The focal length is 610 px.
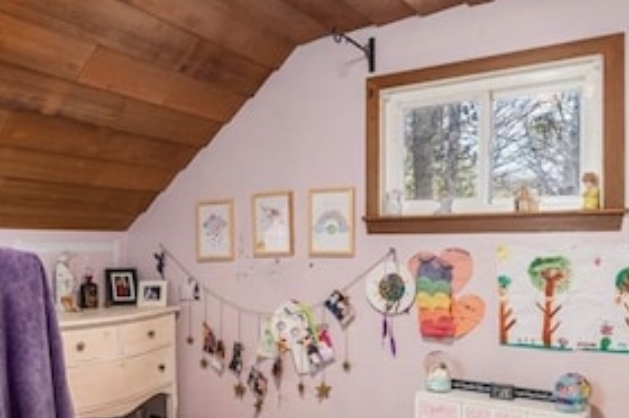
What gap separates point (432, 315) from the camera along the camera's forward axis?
2720 millimetres

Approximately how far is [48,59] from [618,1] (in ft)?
6.98

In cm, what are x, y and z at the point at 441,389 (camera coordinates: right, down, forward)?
(50, 74, 251)

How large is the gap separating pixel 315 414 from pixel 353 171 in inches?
47.2

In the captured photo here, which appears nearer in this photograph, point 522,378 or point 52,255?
point 522,378

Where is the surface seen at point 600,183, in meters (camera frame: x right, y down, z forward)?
(1.06, -0.09, 2.48)

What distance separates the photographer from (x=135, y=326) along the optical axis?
3064 mm

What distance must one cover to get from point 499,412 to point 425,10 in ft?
5.52

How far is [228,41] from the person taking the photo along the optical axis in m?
2.75

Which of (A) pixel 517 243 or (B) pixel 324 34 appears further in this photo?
(B) pixel 324 34

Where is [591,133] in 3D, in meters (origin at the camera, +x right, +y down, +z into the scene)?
(1.05, -0.28, 2.54)

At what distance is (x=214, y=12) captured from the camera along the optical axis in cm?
253

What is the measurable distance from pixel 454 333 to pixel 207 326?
4.48 ft

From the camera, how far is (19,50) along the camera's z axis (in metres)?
2.14

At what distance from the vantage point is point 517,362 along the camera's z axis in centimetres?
254

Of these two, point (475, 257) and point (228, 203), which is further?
point (228, 203)

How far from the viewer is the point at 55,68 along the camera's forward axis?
2.28 meters

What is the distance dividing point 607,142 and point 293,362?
1.66 meters

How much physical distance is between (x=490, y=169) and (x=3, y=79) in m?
2.00

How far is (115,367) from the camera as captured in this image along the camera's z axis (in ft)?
9.56

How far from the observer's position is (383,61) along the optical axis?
2.93m
